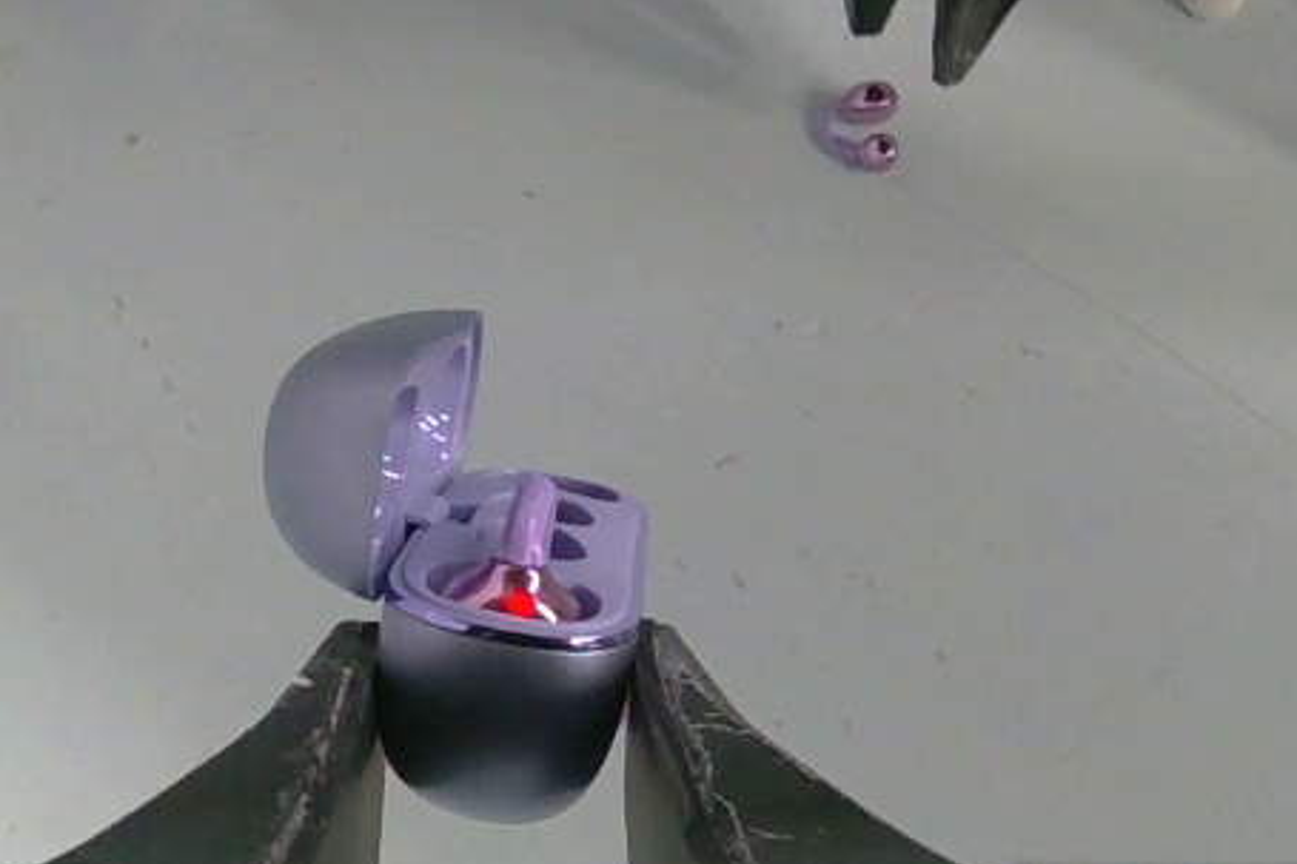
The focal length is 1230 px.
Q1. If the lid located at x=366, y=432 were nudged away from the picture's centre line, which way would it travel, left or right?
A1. Left.

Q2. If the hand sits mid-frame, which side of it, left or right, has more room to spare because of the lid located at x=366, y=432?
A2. Right.

